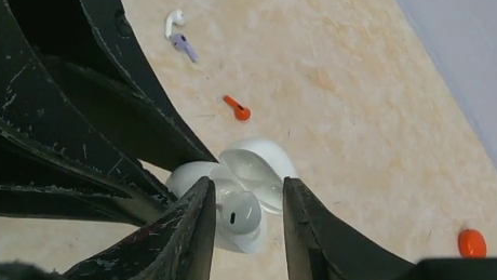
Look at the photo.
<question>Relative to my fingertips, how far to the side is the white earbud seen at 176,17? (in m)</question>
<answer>left 0.078 m</answer>
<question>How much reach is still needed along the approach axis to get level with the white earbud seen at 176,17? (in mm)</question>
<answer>266 mm</answer>
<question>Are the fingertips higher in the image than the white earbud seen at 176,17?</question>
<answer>no</answer>
